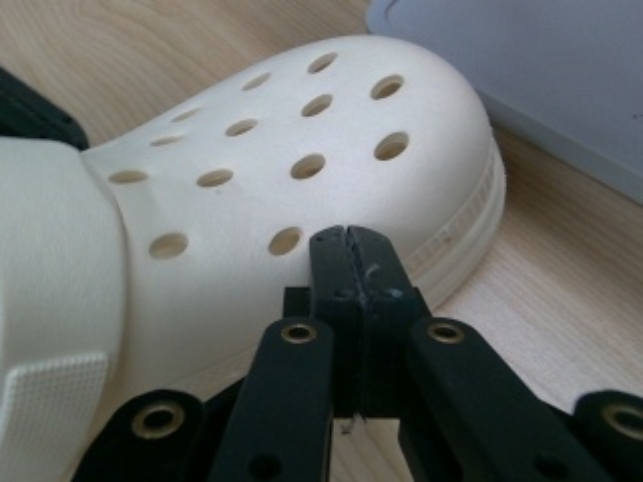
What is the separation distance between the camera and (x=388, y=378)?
79 millimetres

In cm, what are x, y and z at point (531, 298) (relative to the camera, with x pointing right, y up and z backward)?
(7.1, -1.9, -14.9)

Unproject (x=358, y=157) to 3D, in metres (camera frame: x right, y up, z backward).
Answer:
(0.010, 0.022, -0.116)

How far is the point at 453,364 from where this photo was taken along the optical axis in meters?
0.066

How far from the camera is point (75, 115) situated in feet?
0.809

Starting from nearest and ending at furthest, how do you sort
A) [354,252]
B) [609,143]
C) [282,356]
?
[282,356]
[354,252]
[609,143]

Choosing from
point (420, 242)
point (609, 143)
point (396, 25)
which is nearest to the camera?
point (420, 242)

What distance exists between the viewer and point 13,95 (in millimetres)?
131

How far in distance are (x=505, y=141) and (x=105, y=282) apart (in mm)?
158

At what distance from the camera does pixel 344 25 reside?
23.0cm

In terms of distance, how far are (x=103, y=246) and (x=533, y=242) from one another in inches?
5.48

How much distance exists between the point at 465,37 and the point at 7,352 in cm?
20.4

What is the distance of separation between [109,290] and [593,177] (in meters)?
0.166

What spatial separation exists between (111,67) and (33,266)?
228 millimetres

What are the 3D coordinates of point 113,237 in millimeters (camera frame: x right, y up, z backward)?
(-41, 1, -85)

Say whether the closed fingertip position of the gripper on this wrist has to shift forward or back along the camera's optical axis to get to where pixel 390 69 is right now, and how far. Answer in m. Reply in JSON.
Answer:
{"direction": "forward", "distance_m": 0.026}

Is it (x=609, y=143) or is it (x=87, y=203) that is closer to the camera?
(x=87, y=203)

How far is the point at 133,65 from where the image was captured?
25.6 centimetres

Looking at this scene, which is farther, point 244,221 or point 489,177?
point 489,177

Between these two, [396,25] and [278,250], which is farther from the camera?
[396,25]

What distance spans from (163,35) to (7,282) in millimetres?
236

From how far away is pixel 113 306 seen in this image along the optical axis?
80 millimetres

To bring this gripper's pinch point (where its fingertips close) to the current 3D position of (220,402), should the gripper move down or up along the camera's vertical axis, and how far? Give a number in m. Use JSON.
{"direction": "down", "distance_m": 0.018}

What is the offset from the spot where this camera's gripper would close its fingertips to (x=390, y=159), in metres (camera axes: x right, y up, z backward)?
(0.012, 0.028, -0.002)

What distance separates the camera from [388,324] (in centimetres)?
7.7

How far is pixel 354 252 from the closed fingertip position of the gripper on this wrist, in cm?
1.9

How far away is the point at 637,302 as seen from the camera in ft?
0.465
